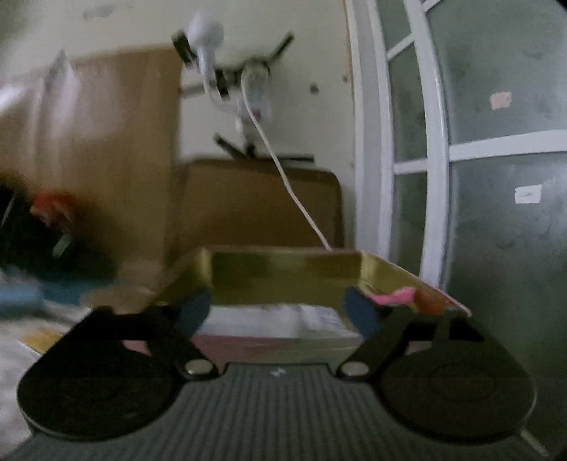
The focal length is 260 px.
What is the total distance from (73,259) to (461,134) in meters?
0.743

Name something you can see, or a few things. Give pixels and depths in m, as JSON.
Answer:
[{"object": "box", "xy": [283, 273], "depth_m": 0.461}]

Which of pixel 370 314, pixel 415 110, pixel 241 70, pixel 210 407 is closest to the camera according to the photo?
pixel 210 407

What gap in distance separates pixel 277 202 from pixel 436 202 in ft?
0.975

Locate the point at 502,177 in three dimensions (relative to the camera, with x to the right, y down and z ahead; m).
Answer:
(0.255, -0.061, 0.219)

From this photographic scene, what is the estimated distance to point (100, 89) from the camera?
1.455ft

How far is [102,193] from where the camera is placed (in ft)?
1.570

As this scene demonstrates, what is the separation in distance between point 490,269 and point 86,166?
755 millimetres

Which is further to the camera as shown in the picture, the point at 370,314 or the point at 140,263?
the point at 140,263

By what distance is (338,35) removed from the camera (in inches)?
21.02

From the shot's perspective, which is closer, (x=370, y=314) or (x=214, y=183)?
(x=370, y=314)

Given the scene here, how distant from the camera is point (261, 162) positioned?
52.0 centimetres

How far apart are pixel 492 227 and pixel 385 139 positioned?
0.339 m

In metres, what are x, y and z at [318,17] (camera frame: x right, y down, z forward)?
(0.097, -0.561, 0.519)

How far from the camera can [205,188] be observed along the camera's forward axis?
1.645 feet

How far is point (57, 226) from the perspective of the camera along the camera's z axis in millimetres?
383

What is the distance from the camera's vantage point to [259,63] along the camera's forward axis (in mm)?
495

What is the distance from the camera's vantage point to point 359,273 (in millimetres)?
467
